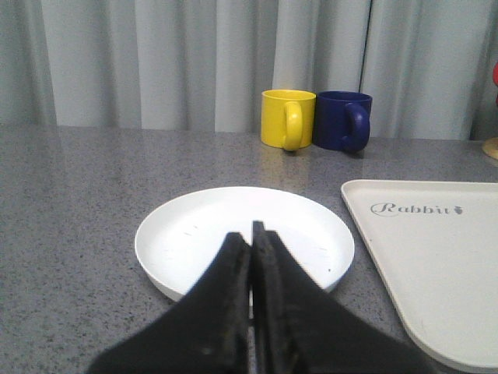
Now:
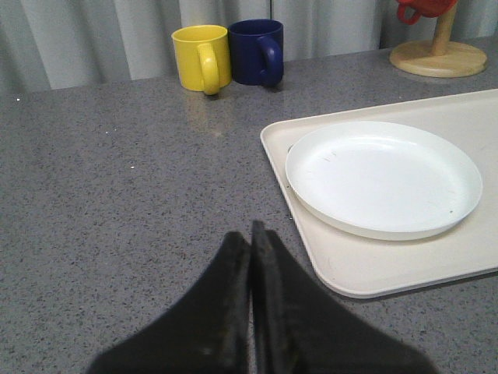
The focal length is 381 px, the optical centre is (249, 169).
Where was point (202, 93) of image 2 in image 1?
[281, 149]
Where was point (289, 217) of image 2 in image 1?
[372, 271]
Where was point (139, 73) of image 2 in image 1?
[223, 127]
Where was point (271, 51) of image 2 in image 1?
[359, 117]
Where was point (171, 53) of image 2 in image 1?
[256, 112]
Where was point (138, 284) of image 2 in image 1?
hidden
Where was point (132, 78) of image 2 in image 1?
[216, 130]
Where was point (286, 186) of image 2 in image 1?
[369, 239]
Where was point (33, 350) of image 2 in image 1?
[70, 343]
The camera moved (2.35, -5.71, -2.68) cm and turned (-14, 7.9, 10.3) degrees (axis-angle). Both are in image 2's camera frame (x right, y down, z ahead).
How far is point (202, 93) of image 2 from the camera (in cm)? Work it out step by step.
Match in image 1: (281, 149)
Lens distortion: small
Without the rotation = (281, 149) rotated by (14, -7.9, -10.3) degrees = (216, 52)
Parallax in y = 52 - 93 = -41 px
Pixels from centre = 52 - 169 = -117 px
Depth = (focal length · move down - pixels from centre · move ahead) / parallax = (381 · (-5.71) - (-117) · (-2.68)) / (-41) = (-2175.51 - 313.56) / (-41) = -2489.07 / (-41) = 60.7 cm
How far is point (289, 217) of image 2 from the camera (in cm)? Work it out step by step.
Match in image 1: (372, 271)
Lens distortion: small
Without the rotation = (372, 271) rotated by (14, -7.9, -10.3) degrees = (321, 157)
Parallax in y = 157 - 217 = -60 px
Pixels from centre = 157 - 169 = -12 px
Depth = (focal length · move down - pixels from centre · move ahead) / parallax = (381 · (-5.71) - (-12) · (-2.68)) / (-60) = (-2175.51 - 32.16) / (-60) = -2207.67 / (-60) = 36.8 cm
